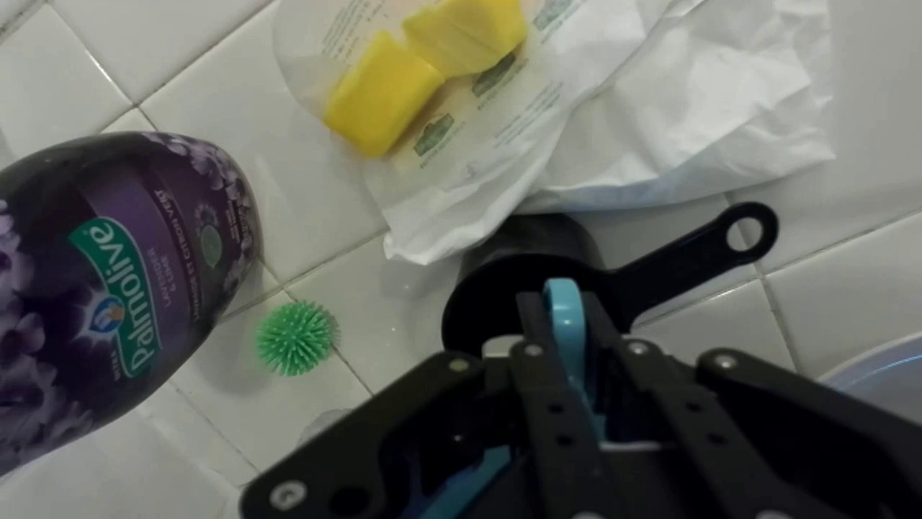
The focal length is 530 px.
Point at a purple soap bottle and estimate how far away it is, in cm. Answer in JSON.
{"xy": [123, 287], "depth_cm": 18.3}
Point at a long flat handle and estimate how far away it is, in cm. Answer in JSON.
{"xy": [692, 269], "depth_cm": 20.0}
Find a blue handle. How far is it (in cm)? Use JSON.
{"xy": [568, 320], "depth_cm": 15.1}
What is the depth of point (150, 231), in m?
0.20
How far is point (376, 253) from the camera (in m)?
0.28
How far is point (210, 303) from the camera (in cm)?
24.3
